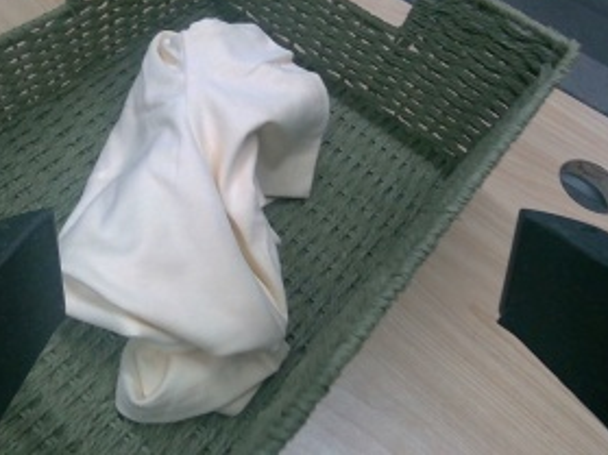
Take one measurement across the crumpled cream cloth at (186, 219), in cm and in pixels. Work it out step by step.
True size: about 22.5 cm
Edges: (152, 422), (221, 21)
Size in the image = sqrt((221 - 152)^2 + (422 - 21)^2) = 407 px
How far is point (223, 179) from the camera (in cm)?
24.5
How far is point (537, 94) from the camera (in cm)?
22.7
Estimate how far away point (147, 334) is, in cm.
21.1
